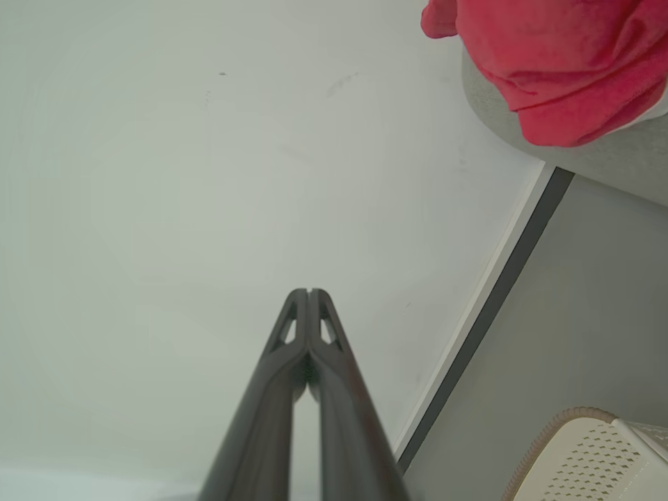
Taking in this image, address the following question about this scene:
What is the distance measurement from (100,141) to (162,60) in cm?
15.3

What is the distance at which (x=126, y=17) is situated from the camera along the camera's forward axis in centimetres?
43.7

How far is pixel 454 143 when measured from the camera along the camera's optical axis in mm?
572

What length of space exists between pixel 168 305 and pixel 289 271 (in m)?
0.243

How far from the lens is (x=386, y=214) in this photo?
0.606 metres

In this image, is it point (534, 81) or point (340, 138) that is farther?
point (340, 138)

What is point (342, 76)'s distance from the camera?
0.507 metres

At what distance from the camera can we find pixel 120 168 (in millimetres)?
513

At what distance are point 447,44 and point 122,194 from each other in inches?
21.30

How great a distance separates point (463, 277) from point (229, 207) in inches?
18.31

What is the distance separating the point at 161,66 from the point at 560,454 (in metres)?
0.728

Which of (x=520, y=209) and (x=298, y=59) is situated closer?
(x=298, y=59)

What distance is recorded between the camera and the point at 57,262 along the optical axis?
55.9 centimetres

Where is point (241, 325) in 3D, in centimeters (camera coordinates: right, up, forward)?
(-19.0, -15.1, 66.4)

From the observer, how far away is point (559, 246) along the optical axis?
2.039 feet

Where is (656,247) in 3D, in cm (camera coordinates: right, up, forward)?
(43.4, 0.5, 46.8)

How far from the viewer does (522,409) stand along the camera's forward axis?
61.8cm

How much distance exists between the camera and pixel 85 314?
60.9 cm

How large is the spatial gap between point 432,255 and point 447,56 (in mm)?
321

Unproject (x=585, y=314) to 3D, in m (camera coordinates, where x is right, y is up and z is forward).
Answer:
(0.398, -0.101, 0.548)

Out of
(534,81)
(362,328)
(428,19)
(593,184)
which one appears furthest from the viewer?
(362,328)

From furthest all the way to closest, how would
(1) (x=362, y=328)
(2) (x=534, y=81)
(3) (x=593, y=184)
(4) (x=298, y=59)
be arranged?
(1) (x=362, y=328), (3) (x=593, y=184), (4) (x=298, y=59), (2) (x=534, y=81)

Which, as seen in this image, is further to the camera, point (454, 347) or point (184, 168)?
point (454, 347)
